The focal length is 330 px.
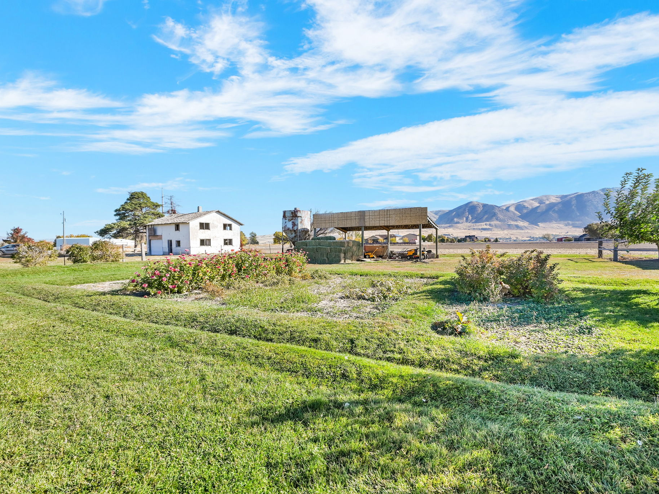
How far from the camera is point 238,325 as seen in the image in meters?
6.39

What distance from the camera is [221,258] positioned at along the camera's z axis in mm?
11408

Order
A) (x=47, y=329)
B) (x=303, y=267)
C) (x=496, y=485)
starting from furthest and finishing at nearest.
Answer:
(x=303, y=267), (x=47, y=329), (x=496, y=485)

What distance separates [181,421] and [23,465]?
1122 millimetres

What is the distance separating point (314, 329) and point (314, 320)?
66 cm

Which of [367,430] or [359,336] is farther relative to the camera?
[359,336]

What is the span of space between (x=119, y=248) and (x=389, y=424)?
27.3m

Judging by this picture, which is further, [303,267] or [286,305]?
[303,267]

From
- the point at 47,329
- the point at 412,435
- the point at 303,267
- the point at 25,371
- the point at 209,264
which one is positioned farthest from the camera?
the point at 303,267

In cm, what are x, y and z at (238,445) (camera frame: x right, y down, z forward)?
(-74, 164, 277)

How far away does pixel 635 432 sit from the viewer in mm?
2642

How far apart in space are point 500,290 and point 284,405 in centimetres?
680

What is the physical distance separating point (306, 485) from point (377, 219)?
70.0ft

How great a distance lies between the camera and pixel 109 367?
14.9ft

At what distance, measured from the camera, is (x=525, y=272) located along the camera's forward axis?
8.24m

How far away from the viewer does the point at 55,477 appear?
2.54 m

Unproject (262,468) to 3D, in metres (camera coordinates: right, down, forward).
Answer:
(-0.49, 1.66, 2.49)

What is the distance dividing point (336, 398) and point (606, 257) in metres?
27.4

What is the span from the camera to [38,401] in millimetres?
3669

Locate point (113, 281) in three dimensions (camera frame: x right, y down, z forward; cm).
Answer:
(-827, 134, 1308)

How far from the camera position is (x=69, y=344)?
560cm

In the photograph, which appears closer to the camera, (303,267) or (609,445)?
(609,445)

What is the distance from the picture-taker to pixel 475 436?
269 cm
